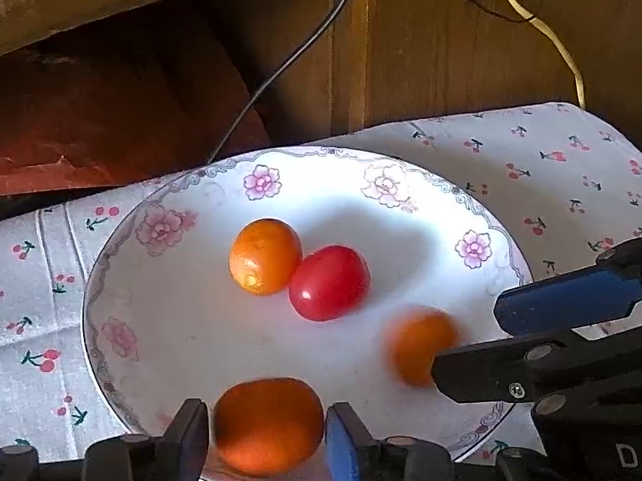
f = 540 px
What's the grasp width for the dark red tomato at (329, 284)? About 34 millimeters.
